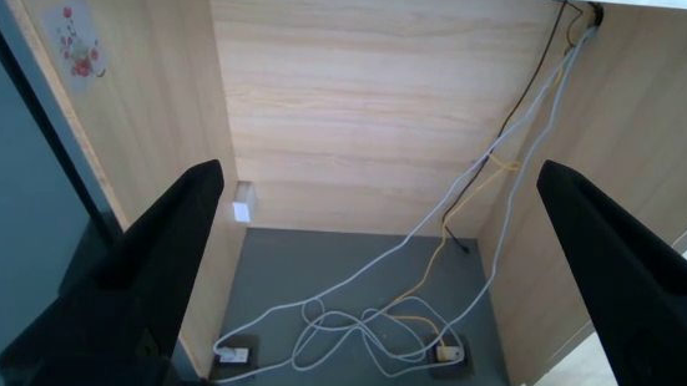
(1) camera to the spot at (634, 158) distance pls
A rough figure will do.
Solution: 0.66 m
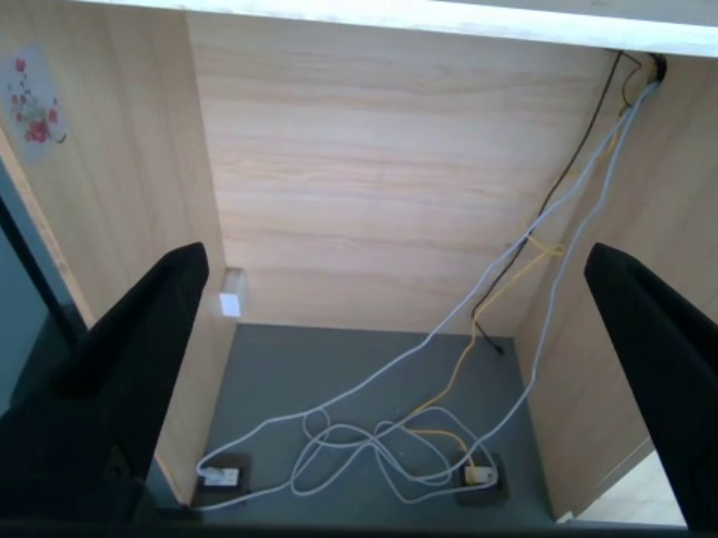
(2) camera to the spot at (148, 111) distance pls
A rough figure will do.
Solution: 0.65 m
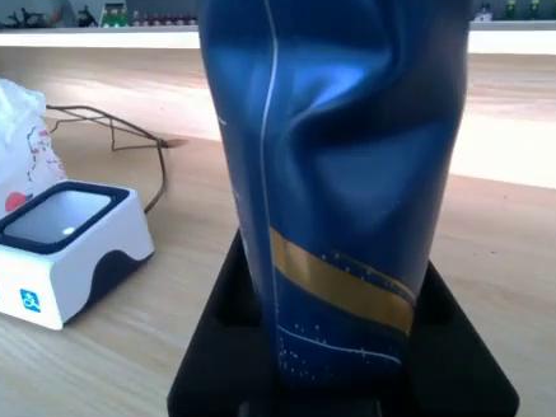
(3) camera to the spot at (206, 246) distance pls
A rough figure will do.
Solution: 0.39 m
